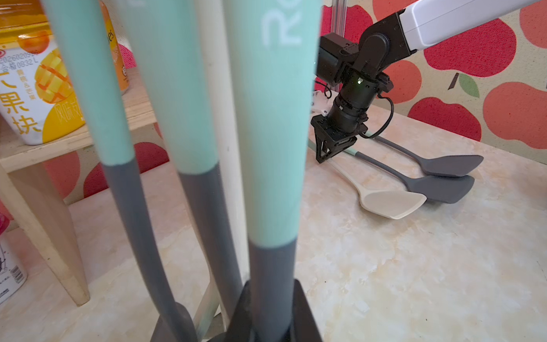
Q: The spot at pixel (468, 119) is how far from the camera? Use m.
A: 0.663 m
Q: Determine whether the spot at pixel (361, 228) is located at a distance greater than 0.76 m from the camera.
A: no
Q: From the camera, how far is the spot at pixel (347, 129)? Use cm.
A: 43.7 cm
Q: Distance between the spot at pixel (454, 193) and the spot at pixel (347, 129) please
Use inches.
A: 8.0 in
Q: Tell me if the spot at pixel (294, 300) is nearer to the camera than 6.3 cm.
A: no
